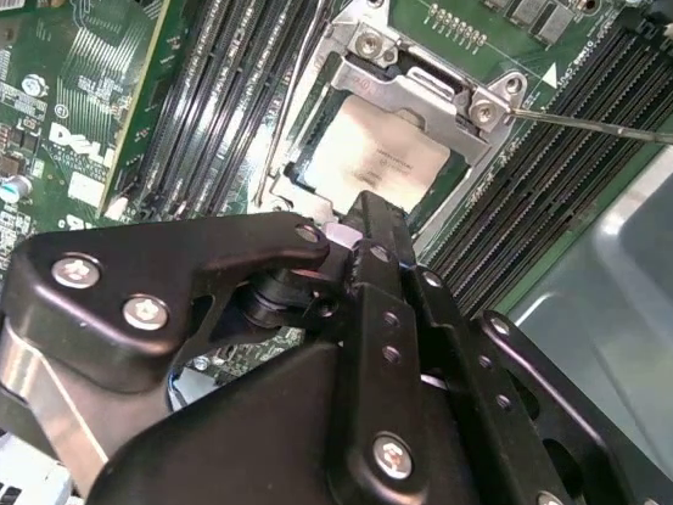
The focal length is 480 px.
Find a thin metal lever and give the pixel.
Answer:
(599, 124)

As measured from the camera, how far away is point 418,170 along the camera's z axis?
0.582 ft

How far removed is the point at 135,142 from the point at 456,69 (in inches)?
4.42

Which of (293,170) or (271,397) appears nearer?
(271,397)

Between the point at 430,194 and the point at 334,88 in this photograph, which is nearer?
the point at 334,88

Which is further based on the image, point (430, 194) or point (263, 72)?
point (430, 194)

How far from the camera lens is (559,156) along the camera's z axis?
0.585ft

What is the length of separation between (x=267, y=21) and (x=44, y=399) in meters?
0.135

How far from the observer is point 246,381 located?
7.2 centimetres

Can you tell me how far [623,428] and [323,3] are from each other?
16.5 cm

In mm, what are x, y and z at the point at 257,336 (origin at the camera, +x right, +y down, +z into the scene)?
(-17, 19, 107)

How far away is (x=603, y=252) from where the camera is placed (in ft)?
0.613

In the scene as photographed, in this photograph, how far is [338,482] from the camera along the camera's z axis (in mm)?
60

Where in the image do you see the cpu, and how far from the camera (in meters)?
(380, 155), 0.175 meters

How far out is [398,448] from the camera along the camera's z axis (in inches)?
2.53

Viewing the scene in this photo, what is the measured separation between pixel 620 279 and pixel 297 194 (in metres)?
0.123

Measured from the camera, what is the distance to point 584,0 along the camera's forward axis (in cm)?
15.3

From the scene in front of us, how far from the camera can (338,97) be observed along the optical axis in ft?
0.553

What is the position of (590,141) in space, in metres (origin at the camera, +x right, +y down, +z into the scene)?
(0.094, -0.041, 0.176)
